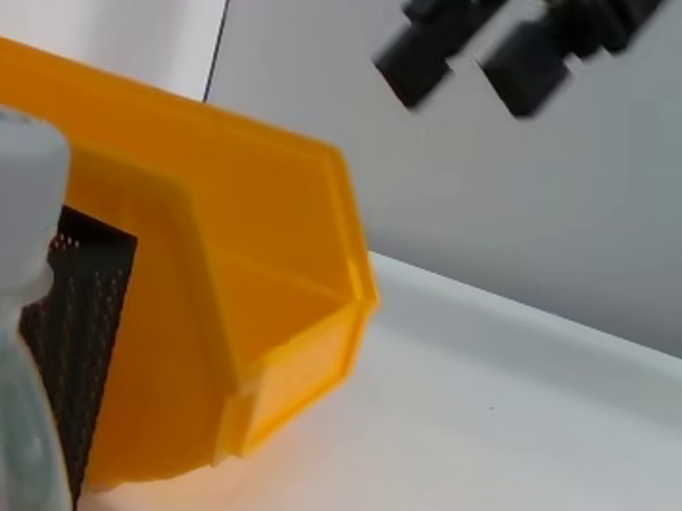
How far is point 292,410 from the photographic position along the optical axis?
45.5 centimetres

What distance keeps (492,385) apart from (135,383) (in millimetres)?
268

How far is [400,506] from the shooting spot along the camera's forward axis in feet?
1.543

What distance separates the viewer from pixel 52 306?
1.074 feet

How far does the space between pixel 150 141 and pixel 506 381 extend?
0.784 ft

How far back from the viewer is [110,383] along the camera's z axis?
412 millimetres

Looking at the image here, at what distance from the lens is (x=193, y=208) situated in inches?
15.00

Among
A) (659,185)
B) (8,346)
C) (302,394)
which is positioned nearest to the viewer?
(8,346)

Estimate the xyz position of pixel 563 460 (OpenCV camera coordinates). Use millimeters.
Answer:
(105, 97, 554)

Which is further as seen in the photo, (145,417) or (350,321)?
(350,321)

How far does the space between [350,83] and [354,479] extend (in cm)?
40.9

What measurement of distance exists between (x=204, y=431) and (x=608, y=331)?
1.578 feet

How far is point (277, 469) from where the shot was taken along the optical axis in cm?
47.6

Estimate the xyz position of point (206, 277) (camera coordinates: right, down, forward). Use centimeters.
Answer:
(-4.4, 0.7, 38.6)

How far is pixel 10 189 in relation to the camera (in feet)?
0.460

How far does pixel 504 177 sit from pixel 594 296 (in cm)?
10.5

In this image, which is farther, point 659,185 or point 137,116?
point 659,185

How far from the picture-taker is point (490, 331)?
71.3 cm

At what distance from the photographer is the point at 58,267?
325 millimetres

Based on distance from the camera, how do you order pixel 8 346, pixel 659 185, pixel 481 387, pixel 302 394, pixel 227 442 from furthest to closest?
pixel 659 185, pixel 481 387, pixel 302 394, pixel 227 442, pixel 8 346

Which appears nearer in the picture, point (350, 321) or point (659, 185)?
point (350, 321)

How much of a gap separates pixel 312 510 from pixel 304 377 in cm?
5.0

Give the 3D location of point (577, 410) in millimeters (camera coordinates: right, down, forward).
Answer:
(125, 82, 620)
